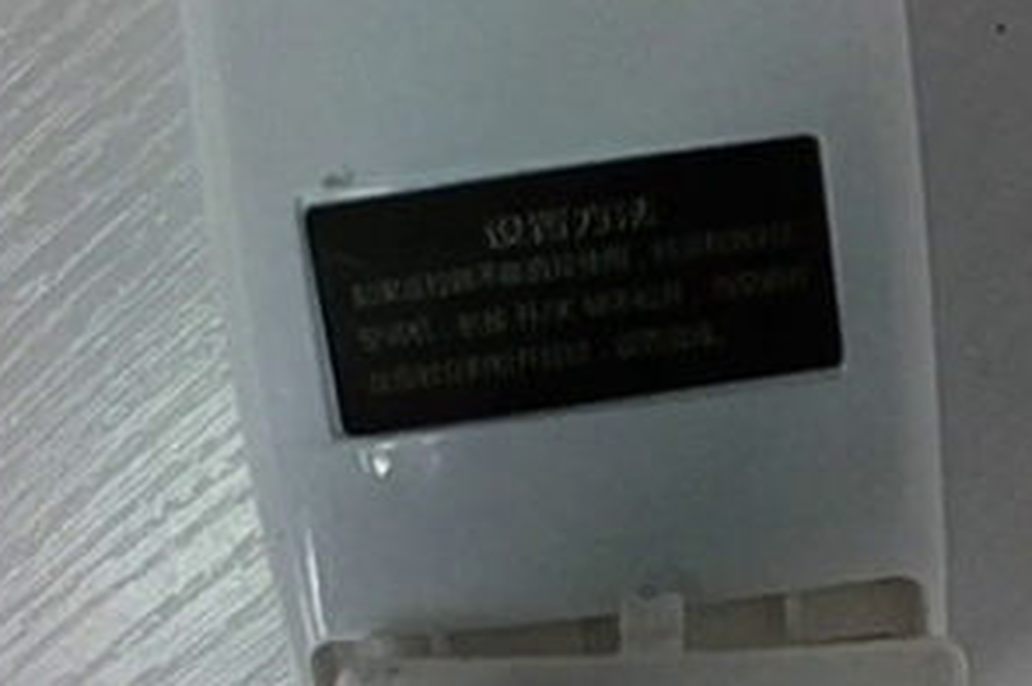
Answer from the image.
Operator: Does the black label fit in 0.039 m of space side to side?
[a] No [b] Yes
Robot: b
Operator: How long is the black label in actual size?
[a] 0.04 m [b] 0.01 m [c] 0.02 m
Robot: a
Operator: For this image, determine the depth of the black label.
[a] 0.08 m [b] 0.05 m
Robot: a
